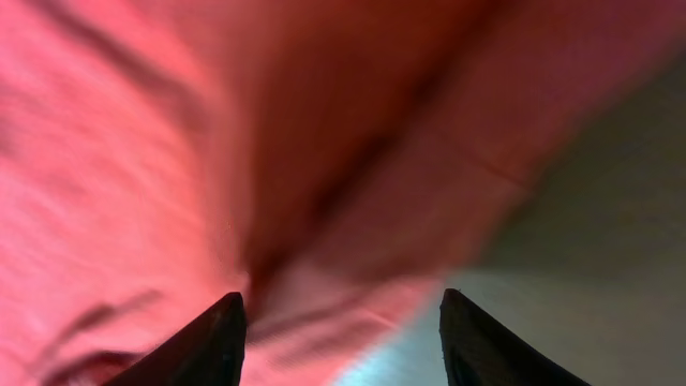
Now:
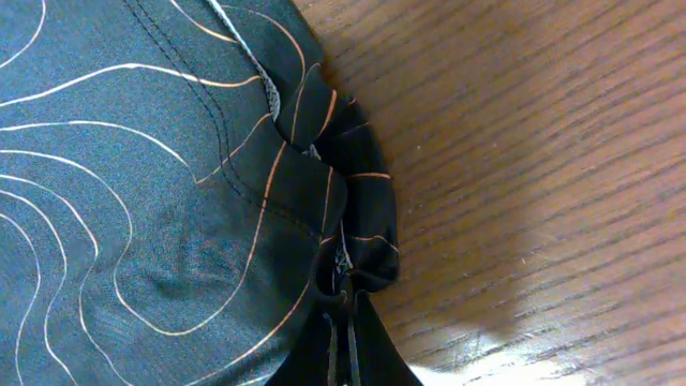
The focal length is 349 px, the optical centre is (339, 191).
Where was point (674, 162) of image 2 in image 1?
out of view
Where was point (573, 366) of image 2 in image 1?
out of view
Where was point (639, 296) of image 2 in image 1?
out of view
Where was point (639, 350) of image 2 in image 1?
out of view
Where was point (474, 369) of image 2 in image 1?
out of view
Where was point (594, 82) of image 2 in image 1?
out of view
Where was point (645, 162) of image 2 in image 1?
out of view
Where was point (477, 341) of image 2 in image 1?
out of view
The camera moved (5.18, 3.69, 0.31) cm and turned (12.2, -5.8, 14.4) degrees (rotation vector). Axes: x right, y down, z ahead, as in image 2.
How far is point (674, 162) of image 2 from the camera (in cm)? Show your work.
Match in image 1: out of view, so can't triangulate
Depth by eye ≈ 7.9 cm
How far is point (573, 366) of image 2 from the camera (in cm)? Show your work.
Match in image 1: out of view, so can't triangulate
Depth by eye ≈ 8.8 cm
